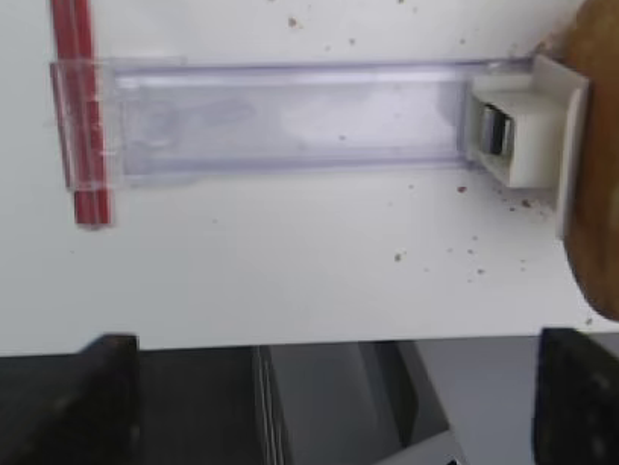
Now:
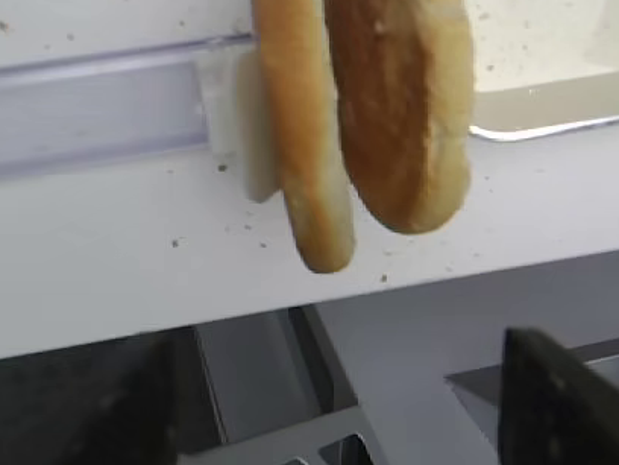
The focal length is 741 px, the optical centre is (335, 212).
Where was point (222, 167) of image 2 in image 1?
[461, 189]
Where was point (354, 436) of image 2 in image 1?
[453, 463]
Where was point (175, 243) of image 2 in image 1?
[398, 259]
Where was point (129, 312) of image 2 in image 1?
[339, 318]
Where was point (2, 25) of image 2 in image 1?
[292, 21]
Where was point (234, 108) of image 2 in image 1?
[553, 141]
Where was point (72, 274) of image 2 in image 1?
[295, 273]
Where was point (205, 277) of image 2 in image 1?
[418, 294]
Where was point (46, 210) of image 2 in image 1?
[287, 208]
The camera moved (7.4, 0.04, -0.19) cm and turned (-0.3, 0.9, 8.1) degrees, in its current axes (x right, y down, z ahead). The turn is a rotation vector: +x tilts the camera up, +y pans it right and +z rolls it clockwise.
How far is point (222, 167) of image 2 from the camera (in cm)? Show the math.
Match in image 1: (461, 189)
Lens distortion: small
Corrected for the turn = (461, 189) rotated by (0.3, -0.9, -8.1) degrees = (444, 169)
Disparity in x = 444 - 222 = 222 px
Pixels from centre = 444 - 335 = 109 px
Depth = (focal length · move right - pixels from centre · move ahead) / disparity = (741 · 7.4 - 109 · (-0.19)) / 222 = (5483.4 - (-20.71)) / 222 = 5504.11 / 222 = 24.8 cm
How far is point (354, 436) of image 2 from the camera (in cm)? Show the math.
Match in image 1: (453, 463)
Lens distortion: small
Corrected for the turn = (453, 463) rotated by (0.3, -0.9, -8.1) degrees = (475, 440)
Disparity in x = 475 - 354 = 121 px
Pixels from centre = 475 - 335 = 140 px
Depth = (focal length · move right - pixels from centre · move ahead) / disparity = (741 · 7.4 - 140 · (-0.19)) / 121 = (5483.4 - (-26.6)) / 121 = 5510 / 121 = 45.5 cm
